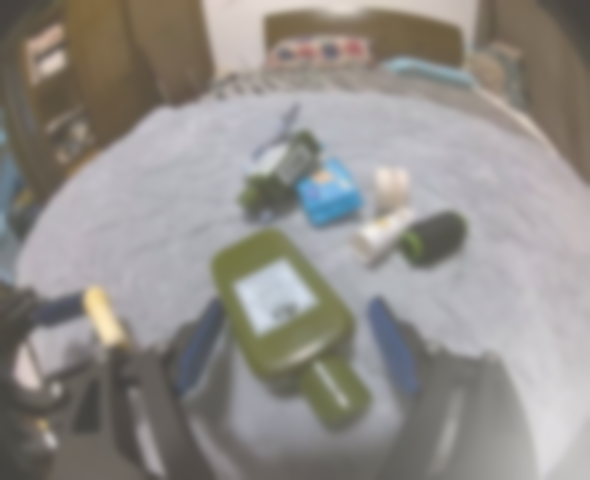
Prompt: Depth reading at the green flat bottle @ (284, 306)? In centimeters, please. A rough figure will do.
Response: 9 centimetres

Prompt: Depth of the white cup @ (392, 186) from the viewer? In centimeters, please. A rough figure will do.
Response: 15 centimetres

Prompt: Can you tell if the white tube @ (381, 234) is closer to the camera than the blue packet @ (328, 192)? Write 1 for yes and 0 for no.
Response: 1

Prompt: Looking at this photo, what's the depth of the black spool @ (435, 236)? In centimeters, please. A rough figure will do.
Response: 12 centimetres

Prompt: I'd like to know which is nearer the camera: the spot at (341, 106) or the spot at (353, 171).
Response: the spot at (353, 171)

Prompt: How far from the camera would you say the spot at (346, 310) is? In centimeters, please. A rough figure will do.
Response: 9 centimetres

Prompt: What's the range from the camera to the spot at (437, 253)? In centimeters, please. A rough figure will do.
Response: 13 centimetres

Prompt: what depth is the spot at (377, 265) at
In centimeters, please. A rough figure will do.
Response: 14 centimetres

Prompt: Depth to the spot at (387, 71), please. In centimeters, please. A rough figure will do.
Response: 90 centimetres

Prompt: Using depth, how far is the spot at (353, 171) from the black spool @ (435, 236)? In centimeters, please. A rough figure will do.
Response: 11 centimetres

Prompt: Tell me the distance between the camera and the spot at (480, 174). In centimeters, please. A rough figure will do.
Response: 20 centimetres

